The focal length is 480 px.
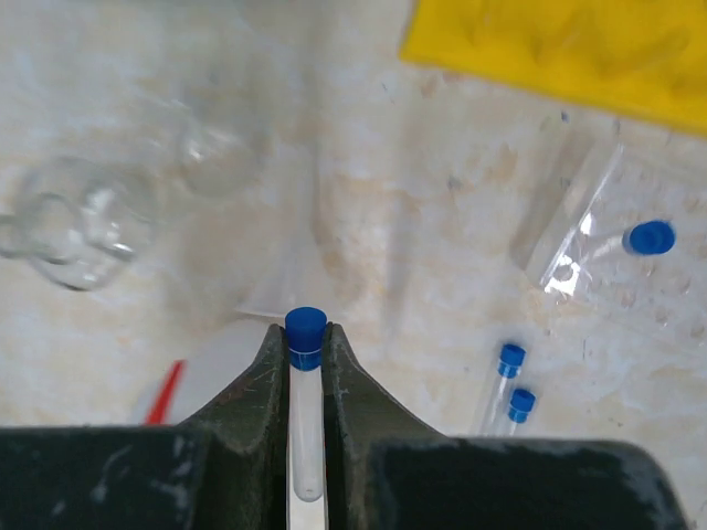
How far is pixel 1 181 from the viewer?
321 millimetres

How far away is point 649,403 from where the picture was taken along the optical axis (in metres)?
0.278

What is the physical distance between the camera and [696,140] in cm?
24.7

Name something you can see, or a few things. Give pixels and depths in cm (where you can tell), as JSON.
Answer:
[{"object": "slim blue-capped test tube", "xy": [305, 331], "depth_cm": 13.0}, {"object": "yellow holed rack", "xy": [618, 55], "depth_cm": 23.2}, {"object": "clear plastic bag", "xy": [672, 286]}]

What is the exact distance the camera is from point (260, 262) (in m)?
0.300

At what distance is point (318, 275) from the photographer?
0.296 metres

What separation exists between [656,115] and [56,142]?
352mm

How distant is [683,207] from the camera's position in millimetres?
254

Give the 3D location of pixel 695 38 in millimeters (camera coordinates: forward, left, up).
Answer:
(226, -155, 103)

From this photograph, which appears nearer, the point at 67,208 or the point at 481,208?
the point at 481,208

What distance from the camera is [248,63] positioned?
275 mm

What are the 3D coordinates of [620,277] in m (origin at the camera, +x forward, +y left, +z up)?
(0.267, -0.144, -0.007)

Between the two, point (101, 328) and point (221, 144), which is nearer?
point (221, 144)

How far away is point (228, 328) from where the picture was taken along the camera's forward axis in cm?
31.1

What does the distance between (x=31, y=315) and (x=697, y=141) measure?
43.4 cm

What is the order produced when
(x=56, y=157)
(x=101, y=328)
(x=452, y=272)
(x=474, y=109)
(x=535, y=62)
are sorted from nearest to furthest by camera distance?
(x=535, y=62) → (x=474, y=109) → (x=452, y=272) → (x=56, y=157) → (x=101, y=328)

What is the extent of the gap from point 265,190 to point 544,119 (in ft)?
0.525

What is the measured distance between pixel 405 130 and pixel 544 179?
0.079 metres
